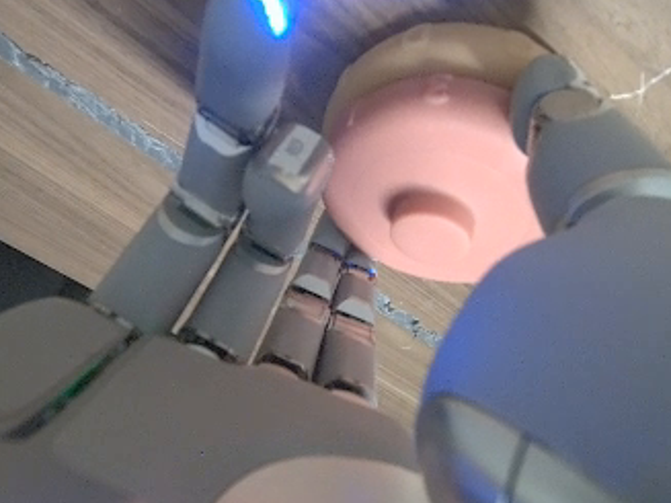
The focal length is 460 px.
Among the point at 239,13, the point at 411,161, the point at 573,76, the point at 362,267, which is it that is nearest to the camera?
the point at 239,13

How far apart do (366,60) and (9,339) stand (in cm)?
11.1

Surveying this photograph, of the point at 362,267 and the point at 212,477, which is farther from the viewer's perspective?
the point at 362,267

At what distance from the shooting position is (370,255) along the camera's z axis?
0.542 ft

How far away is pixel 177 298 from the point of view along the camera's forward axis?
9.2 cm

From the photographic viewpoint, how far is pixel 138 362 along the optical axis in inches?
2.68

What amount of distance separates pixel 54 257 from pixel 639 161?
0.419m

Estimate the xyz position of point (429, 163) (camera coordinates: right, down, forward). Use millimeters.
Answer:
(26, -23, 129)

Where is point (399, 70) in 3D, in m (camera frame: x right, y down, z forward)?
(0.017, -0.046, 0.128)

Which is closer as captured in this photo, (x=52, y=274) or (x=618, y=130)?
(x=618, y=130)

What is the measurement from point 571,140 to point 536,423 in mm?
57

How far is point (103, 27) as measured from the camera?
171 millimetres

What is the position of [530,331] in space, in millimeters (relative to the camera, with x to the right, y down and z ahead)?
(20, 8, 49)

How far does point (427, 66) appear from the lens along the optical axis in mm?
125

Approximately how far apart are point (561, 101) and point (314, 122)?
4.00 inches

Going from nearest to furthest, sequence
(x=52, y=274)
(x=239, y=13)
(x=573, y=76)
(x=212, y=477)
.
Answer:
(x=212, y=477) → (x=239, y=13) → (x=573, y=76) → (x=52, y=274)

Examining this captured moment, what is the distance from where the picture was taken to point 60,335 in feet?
0.222

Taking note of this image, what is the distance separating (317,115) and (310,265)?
6.0 cm

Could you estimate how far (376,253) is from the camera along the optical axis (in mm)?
162

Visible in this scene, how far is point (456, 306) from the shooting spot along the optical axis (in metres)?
0.261

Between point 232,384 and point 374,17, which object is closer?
point 232,384

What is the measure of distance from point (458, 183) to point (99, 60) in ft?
0.504

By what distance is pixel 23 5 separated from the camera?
0.567 ft
